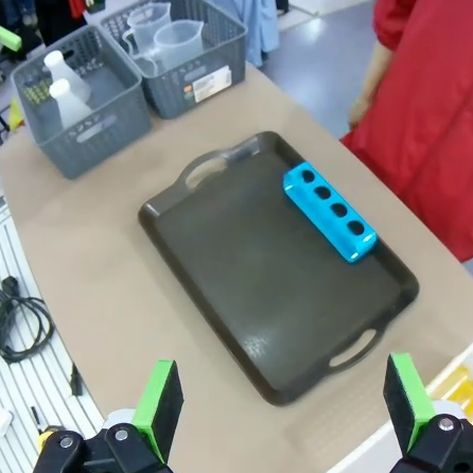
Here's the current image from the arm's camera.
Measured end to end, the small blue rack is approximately 17.3cm.
